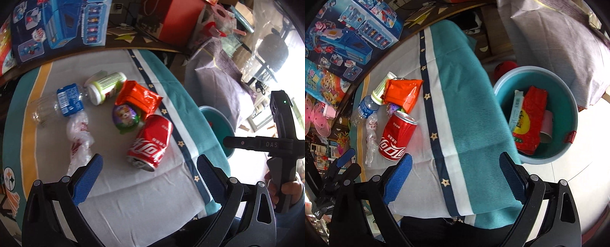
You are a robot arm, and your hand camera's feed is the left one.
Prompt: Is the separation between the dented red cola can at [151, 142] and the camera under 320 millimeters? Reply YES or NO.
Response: YES

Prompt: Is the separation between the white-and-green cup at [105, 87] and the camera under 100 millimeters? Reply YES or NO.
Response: NO

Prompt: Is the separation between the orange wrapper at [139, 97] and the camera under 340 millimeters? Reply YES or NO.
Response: YES

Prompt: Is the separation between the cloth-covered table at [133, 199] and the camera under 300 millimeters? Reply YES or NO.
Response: YES

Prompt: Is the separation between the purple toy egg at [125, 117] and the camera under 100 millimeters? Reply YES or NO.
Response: NO

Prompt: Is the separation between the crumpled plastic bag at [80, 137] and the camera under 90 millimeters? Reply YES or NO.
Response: NO

